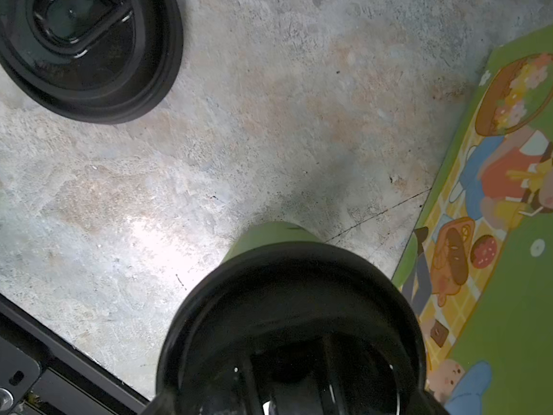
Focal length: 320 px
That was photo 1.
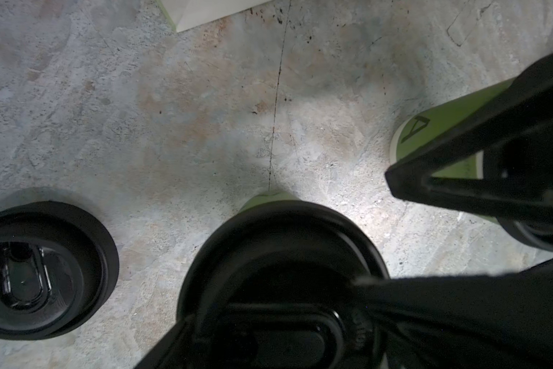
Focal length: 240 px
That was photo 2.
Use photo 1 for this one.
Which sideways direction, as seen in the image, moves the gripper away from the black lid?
right

